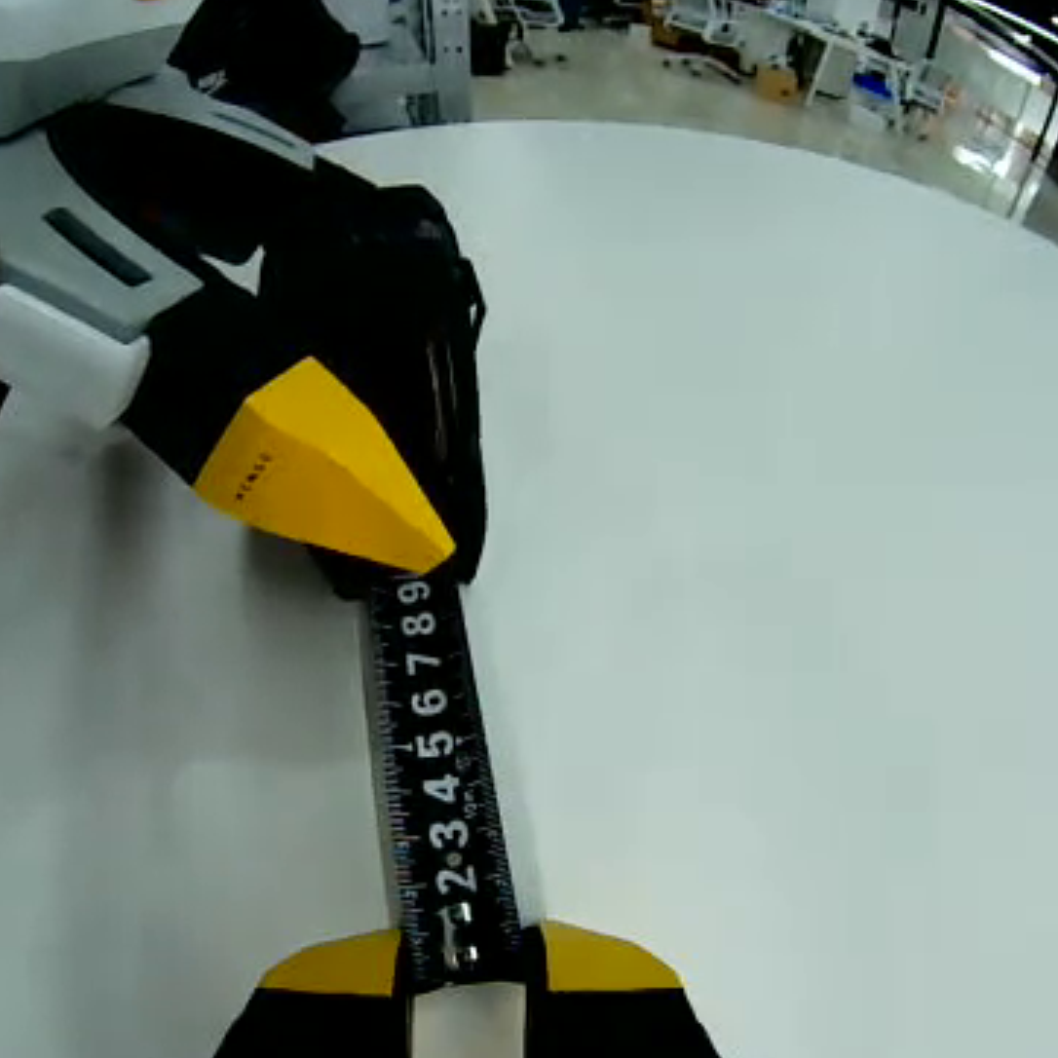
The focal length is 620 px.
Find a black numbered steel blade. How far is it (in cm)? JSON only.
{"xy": [460, 930], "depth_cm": 10.5}
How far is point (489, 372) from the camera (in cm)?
19.3
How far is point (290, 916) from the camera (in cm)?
12.5
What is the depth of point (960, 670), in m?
0.142
